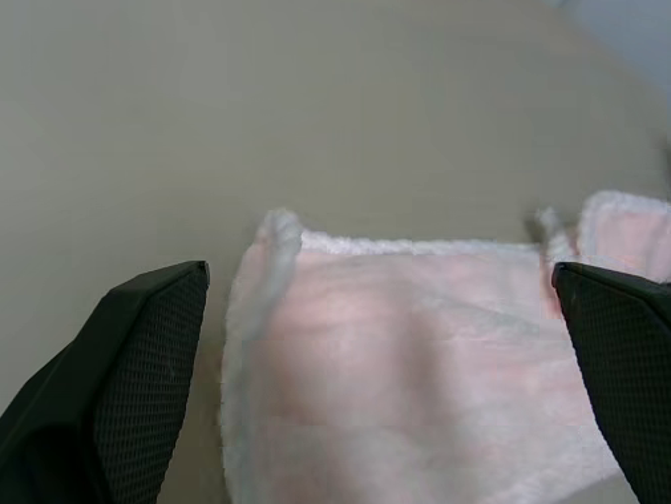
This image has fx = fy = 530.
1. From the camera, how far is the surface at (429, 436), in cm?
Around 16.3 cm
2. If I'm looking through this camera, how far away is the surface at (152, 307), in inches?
Around 3.0 in
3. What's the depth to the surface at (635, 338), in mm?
Around 77 mm
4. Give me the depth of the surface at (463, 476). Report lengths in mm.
Around 159 mm
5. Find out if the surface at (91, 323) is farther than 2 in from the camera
Yes
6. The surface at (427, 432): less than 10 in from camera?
Yes
